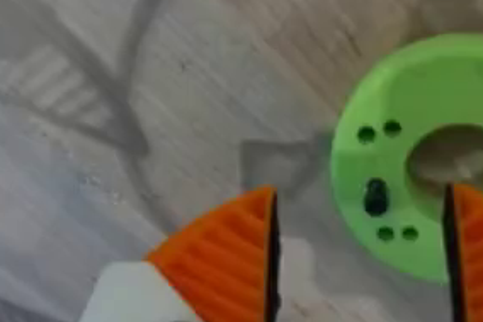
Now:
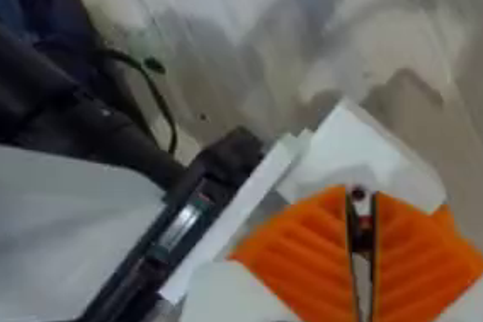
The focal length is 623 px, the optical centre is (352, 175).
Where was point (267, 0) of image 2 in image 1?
out of view
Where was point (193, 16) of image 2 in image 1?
out of view
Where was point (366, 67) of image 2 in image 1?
out of view
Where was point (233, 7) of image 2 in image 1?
out of view
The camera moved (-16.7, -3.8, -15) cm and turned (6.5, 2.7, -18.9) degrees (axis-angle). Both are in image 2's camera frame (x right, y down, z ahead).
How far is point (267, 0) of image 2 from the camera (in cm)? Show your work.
Match in image 1: out of view, so can't triangulate
Depth by eye ~ 37.8 cm
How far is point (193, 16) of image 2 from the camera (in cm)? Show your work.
Match in image 1: out of view, so can't triangulate
Depth by eye ~ 38.9 cm
